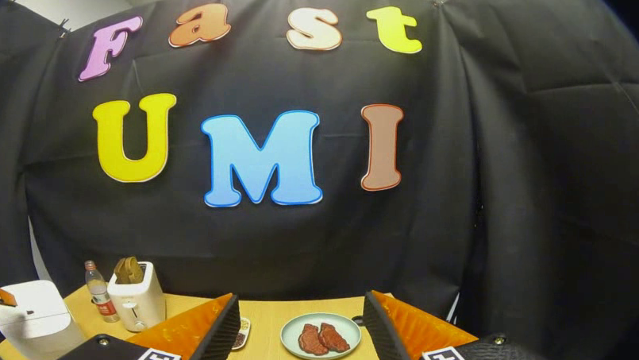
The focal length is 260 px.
(1) Seen from the camera, which is farther off, the small plate seen at [321, 336] or the spot at pixel [418, 253]?
Solution: the spot at pixel [418, 253]
(2) How far away does the spot at pixel [423, 307] sit from the point where this was shot?
Solution: 0.770 m
(3) What depth does the camera see the spot at pixel [155, 151] at?
Solution: 0.668 m
(4) So how far away from us is the spot at pixel [305, 137] in this picture?
Solution: 0.743 m
(5) Depth estimate for the spot at pixel [498, 112], please.
Solution: 0.651 m
